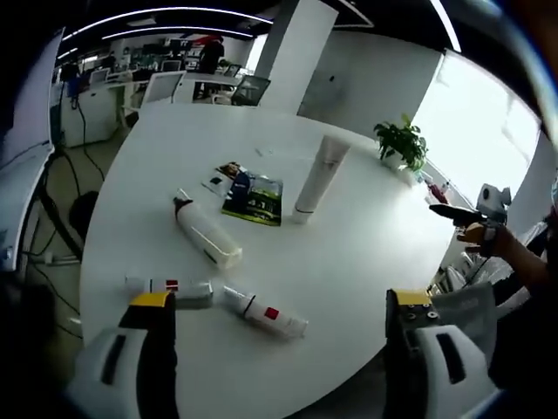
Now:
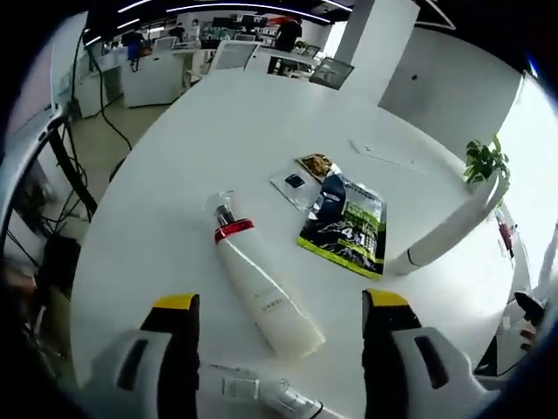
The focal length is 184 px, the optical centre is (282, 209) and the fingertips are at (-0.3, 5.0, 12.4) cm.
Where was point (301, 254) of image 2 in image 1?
[224, 217]
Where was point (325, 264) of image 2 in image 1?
[239, 220]
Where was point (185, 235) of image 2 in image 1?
[155, 219]
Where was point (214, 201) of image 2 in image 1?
[170, 195]
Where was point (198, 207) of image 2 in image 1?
[160, 203]
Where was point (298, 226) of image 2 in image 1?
[220, 204]
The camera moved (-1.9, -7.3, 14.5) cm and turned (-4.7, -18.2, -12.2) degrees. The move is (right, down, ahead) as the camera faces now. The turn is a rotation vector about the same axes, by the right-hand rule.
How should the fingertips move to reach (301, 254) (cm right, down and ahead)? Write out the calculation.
In image 1: (224, 217)
Lens distortion: small
Without the rotation = (224, 217) rotated by (4.7, 18.2, 12.2) degrees = (285, 196)
Disparity in y = 196 - 254 = -58 px
Pixels from centre = 196 - 209 = -13 px
Depth = (focal length * move down - pixels from centre * move ahead) / disparity = (184 * (-7.3) - (-13) * 14.5) / (-58) = (-1343.2 - (-188.5)) / (-58) = -1154.7 / (-58) = 19.9 cm
Right of the camera ~ 2.1 cm
Down from the camera ~ 5.0 cm
Offset = (right, down, depth) - fingertips = (2.1, 5.0, 19.9) - (-0.3, 5.0, 12.4) = (2.4, 0.0, 7.5) cm
Between the fingers? no
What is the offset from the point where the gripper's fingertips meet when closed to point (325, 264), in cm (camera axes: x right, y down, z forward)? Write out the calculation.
In image 1: (239, 220)
Lens distortion: small
Without the rotation = (239, 220) rotated by (4.7, 18.2, 12.2) degrees = (298, 202)
Disparity in y = 202 - 264 = -62 px
Pixels from centre = 202 - 209 = -7 px
Depth = (focal length * move down - pixels from centre * move ahead) / disparity = (184 * (-7.3) - (-7) * 14.5) / (-62) = (-1343.2 - (-101.5)) / (-62) = -1241.7 / (-62) = 20.0 cm
Right of the camera ~ 4.9 cm
Down from the camera ~ 6.2 cm
Offset = (right, down, depth) - fingertips = (4.9, 6.2, 20.0) - (-0.3, 5.0, 12.4) = (5.2, 1.2, 7.6) cm
Between the fingers? no
